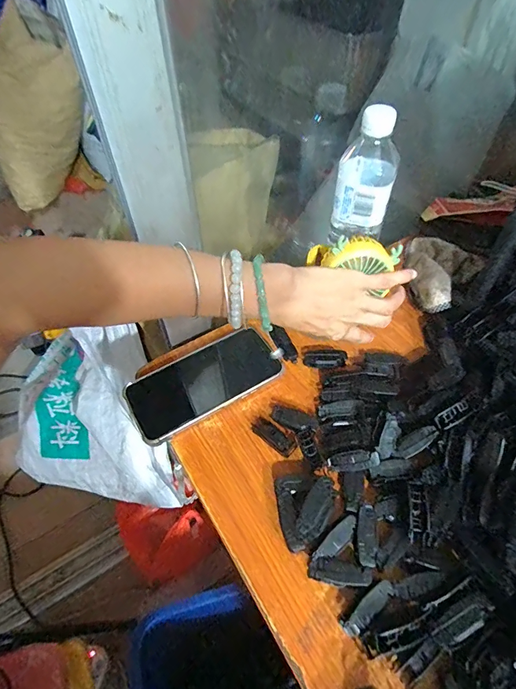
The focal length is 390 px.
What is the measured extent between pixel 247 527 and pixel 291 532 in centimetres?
4.1

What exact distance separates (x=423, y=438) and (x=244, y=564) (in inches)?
7.78

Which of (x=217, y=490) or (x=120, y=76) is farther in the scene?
(x=217, y=490)

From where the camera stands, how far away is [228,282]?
287 mm

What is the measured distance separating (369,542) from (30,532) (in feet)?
2.91

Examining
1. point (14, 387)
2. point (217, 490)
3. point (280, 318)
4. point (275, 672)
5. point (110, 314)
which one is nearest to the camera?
point (110, 314)

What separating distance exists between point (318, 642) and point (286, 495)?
108mm

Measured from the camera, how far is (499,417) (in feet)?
1.19

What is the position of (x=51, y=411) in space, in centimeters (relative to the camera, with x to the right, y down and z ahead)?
(-40.2, 13.0, 75.2)

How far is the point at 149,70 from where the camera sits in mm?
276

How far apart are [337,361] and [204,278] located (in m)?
0.22

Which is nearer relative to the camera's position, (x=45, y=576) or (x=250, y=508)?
(x=250, y=508)

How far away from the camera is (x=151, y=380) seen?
0.55 m

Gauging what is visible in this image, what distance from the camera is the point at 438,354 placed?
16.81 inches

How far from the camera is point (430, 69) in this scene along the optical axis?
2.541 feet

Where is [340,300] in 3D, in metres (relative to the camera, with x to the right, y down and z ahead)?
(0.073, -0.039, 0.341)

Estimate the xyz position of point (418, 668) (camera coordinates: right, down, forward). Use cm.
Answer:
(11.3, 22.8, 27.3)

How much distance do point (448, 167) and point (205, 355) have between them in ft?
2.24

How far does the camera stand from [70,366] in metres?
0.70

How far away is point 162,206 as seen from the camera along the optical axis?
36.0cm

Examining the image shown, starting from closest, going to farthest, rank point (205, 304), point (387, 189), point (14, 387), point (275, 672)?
point (205, 304) → point (387, 189) → point (275, 672) → point (14, 387)

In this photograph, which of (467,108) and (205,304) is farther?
(467,108)

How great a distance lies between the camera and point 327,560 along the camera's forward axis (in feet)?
1.04
